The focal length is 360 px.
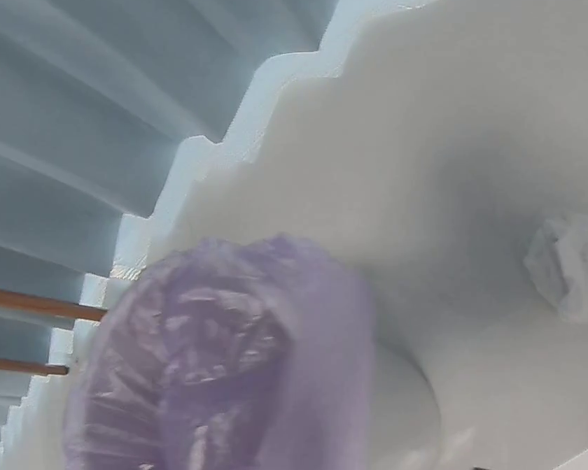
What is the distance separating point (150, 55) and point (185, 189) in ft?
0.896

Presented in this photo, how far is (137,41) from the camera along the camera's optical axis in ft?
1.527

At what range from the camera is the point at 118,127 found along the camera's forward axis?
593 mm

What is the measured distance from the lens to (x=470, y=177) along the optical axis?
1.213 ft

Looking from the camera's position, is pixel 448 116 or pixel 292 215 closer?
pixel 448 116

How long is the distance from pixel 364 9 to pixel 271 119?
252 millimetres

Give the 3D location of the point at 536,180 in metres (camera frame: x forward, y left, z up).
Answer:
(0.325, -0.244, 0.065)

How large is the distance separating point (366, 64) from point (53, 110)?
0.477 metres

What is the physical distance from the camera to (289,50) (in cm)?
59.3

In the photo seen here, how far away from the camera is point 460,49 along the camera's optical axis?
1.451 feet

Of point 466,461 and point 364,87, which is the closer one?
point 466,461

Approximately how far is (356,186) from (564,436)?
359mm

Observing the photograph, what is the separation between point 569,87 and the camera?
335 mm

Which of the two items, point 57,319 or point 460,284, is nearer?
point 460,284

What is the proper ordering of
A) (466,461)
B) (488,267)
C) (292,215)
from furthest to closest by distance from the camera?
(292,215) → (488,267) → (466,461)

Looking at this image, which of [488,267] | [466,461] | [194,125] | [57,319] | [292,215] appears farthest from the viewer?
[57,319]

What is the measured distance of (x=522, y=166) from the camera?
33.9 centimetres

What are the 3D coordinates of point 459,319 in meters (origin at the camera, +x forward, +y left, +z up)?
(0.322, -0.161, -0.079)

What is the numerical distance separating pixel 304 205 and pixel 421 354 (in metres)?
0.256

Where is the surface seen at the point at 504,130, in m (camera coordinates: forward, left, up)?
(0.365, -0.229, 0.125)

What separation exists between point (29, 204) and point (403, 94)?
0.642 metres

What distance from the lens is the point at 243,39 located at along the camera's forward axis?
1.916ft

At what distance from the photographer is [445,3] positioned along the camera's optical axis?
490mm
